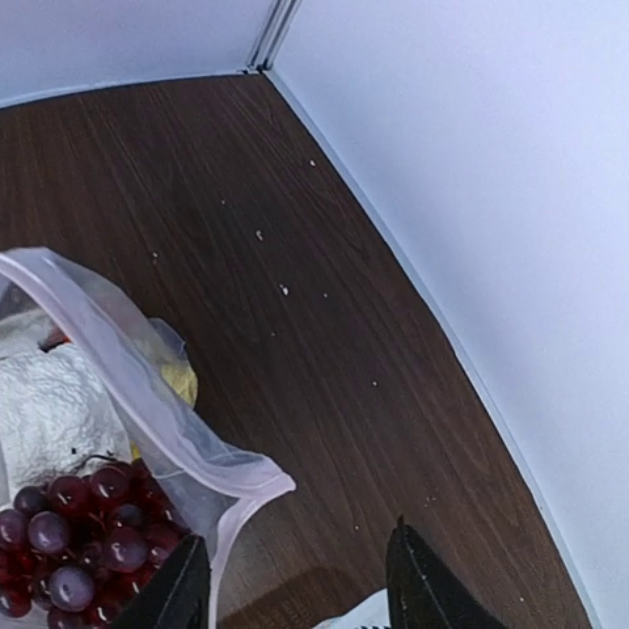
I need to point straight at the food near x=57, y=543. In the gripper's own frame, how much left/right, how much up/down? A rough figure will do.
It's 11 centimeters left and 8 centimeters down.
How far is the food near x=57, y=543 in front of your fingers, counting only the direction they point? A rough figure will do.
I'd say 5 centimeters.
